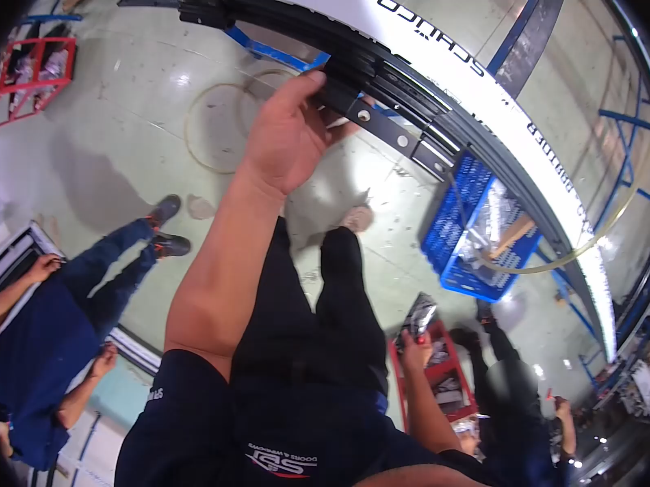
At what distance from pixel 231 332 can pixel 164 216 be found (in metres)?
1.096

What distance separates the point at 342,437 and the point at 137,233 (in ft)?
4.001

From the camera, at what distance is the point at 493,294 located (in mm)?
1045

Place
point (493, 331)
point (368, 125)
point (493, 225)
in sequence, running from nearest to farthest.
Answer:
point (368, 125) < point (493, 225) < point (493, 331)

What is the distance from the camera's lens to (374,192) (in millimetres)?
1120

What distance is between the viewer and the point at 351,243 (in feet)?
3.300

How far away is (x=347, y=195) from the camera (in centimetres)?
112.6

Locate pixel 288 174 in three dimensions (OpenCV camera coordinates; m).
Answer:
(-0.036, -0.068, 0.237)

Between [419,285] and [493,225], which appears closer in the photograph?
[493,225]

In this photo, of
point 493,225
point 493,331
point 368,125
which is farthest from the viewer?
point 493,331

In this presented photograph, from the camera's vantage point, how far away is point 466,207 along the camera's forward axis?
876mm

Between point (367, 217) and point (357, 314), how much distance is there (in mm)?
554

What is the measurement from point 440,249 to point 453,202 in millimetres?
225

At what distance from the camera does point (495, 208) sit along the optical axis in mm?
968

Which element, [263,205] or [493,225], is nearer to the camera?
[263,205]

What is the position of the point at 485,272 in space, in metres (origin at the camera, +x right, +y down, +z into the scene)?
(0.820, 0.144, 1.082)

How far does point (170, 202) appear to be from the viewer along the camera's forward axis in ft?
3.547

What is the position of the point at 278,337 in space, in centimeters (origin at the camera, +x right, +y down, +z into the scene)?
(-10.6, 21.4, 53.2)

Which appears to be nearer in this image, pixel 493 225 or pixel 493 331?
pixel 493 225

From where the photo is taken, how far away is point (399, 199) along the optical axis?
112.5 centimetres

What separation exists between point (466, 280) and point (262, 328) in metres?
0.925

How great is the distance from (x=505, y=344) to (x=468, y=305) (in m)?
0.399

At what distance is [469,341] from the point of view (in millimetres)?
1485
